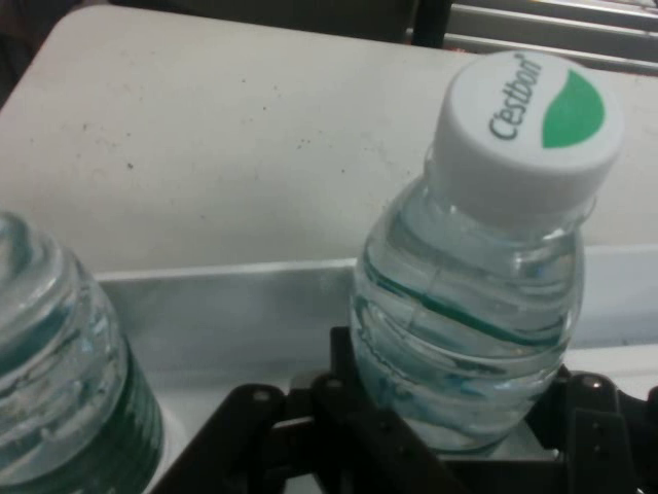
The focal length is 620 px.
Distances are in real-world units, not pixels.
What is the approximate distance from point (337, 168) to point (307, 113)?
0.050m

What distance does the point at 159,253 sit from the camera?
0.296 meters

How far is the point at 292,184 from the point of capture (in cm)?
32.7

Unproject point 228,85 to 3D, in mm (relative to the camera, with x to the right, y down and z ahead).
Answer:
(-61, -97, 378)

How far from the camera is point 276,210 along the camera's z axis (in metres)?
0.315

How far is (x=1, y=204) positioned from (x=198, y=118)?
0.367ft

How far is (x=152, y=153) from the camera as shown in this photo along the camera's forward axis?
33.8 cm

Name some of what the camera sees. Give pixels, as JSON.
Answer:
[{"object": "bottle", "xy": [475, 279]}]

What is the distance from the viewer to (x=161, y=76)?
38.0 centimetres

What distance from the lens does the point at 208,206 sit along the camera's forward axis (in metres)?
0.316

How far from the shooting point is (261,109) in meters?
0.365

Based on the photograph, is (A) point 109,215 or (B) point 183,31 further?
(B) point 183,31

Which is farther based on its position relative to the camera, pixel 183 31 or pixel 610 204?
pixel 183 31

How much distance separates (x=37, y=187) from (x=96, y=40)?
13.1 centimetres

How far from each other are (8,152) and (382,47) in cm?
22.9

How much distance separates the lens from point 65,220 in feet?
1.003

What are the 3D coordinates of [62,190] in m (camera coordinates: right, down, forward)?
(-0.135, -0.028, 0.317)
